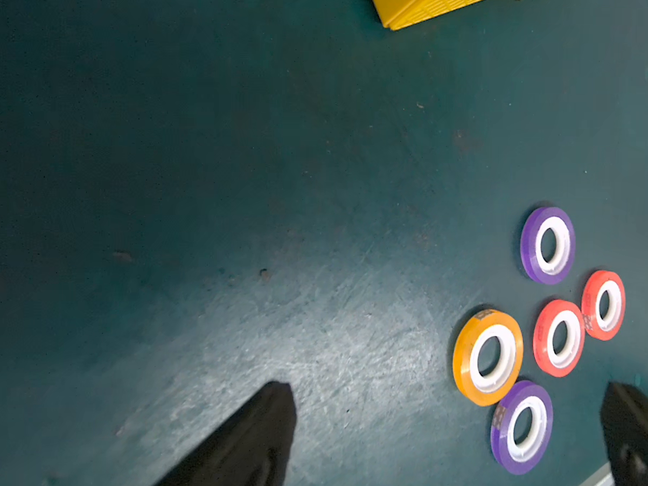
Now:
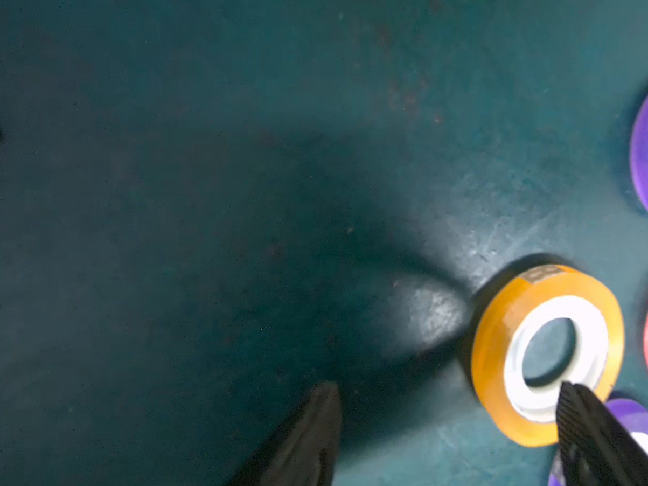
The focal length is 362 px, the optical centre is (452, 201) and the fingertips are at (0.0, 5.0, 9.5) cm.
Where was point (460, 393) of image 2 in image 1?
[447, 382]
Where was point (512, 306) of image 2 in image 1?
[471, 333]
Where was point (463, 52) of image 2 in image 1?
[446, 212]
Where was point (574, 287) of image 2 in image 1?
[499, 320]
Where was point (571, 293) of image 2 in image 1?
[498, 323]
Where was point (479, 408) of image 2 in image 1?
[456, 390]
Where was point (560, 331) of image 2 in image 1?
[493, 344]
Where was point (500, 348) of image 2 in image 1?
[467, 356]
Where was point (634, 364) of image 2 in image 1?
[529, 359]
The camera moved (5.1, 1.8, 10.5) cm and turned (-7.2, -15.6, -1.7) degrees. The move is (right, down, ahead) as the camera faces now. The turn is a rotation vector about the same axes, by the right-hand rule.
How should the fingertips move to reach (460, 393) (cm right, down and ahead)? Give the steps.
Match in image 1: (447, 382)
Lens distortion: small
With the camera's turn undone = (447, 382) rotated by (7.2, 15.6, 1.7) degrees = (541, 334)
Shift in x = 541 - 460 = 81 px
Pixels from centre = 541 - 452 = 89 px
Depth = (focal length * move right - pixels from centre * move ahead) / shift = (362 * 5.1 - 89 * 10.5) / 81 = (1846.2 - 934.5) / 81 = 911.7 / 81 = 11.3 cm
Right of the camera ~ 0.3 cm
Down from the camera ~ 5.6 cm
Offset = (right, down, depth) - fingertips = (0.3, 5.6, 11.3) - (0.0, 5.0, 9.5) = (0.3, 0.6, 1.8) cm
Between the fingers? maybe
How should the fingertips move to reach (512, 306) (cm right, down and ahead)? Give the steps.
Match in image 1: (471, 333)
Lens distortion: small
With the camera's turn undone = (471, 333) rotated by (7.2, 15.6, 1.7) degrees = (568, 291)
Shift in x = 568 - 512 = 56 px
Pixels from centre = 568 - 452 = 116 px
Depth = (focal length * move right - pixels from centre * move ahead) / shift = (362 * 5.1 - 116 * 10.5) / 56 = (1846.2 - 1218) / 56 = 628.2 / 56 = 11.2 cm
Right of the camera ~ 1.9 cm
Down from the camera ~ 3.0 cm
Offset = (right, down, depth) - fingertips = (1.9, 3.0, 11.2) - (0.0, 5.0, 9.5) = (1.9, -2.0, 1.7) cm
Between the fingers? no
